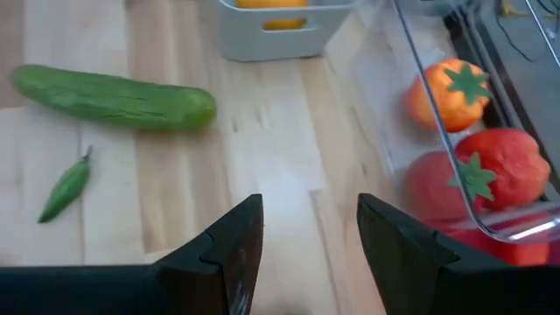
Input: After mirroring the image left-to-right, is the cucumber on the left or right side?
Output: right
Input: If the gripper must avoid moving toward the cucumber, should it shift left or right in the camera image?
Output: right
